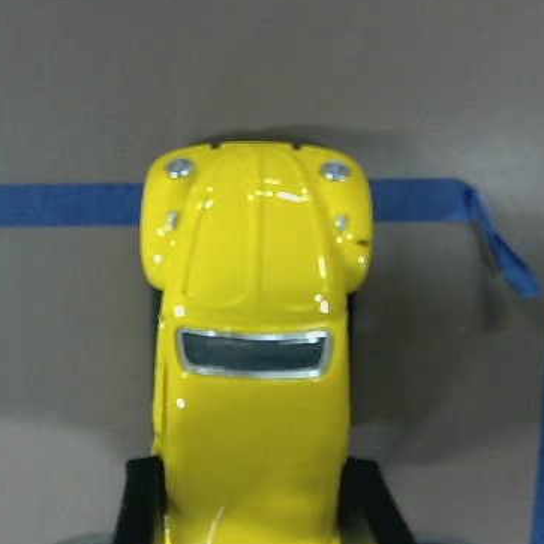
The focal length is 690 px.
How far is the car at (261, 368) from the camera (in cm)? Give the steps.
Real size ≈ 3.8 cm
Opposite edges: (156, 368), (348, 368)
Apparent size = 348 - 156 = 192 px
Distance from the camera = focal length × real size / apparent size = 690 × 3.8 / 192 = 13.7 cm
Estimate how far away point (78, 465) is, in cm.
17.7
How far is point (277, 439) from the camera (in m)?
0.136
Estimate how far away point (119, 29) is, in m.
0.153
